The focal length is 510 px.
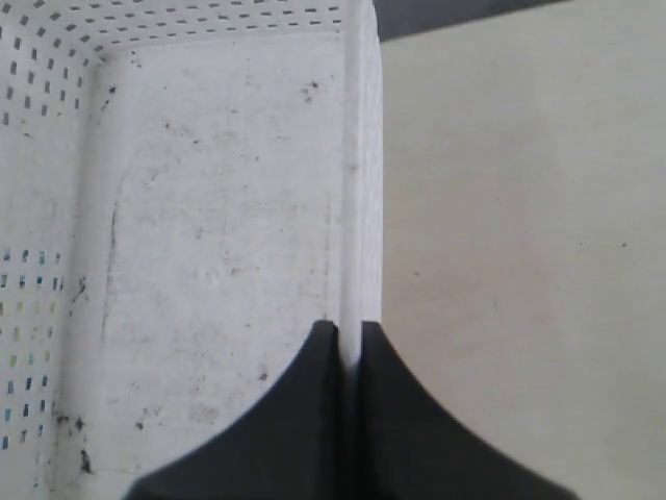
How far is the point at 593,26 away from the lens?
30.2 cm

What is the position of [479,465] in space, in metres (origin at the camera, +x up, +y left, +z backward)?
(-0.028, -0.018, -0.063)

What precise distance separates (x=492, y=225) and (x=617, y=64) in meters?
0.120

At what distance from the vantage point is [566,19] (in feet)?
1.005

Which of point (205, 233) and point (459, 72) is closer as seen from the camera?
point (205, 233)

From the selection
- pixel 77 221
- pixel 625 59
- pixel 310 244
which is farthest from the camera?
pixel 625 59

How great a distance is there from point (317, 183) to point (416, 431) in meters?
0.154

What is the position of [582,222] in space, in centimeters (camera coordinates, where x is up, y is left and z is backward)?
(0.4, -13.1, -27.0)

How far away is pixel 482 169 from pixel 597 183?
0.059m

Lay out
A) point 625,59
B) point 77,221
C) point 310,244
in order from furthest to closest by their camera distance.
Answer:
point 625,59 > point 77,221 > point 310,244

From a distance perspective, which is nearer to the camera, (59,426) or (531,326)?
(59,426)

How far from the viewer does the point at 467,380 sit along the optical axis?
25.5 cm

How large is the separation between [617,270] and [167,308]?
22.0cm

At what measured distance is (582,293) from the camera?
260 mm

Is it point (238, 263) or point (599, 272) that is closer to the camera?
point (238, 263)

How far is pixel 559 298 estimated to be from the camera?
26.1 centimetres

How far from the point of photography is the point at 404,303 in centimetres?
27.0

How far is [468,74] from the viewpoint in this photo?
30.5 centimetres

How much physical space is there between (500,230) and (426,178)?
49mm

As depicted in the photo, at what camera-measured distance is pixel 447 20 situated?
319mm

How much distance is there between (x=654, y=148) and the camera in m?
0.277

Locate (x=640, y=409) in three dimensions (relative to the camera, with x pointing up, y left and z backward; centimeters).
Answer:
(-8.4, -14.5, -24.3)

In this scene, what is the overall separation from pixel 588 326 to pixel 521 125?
114 millimetres
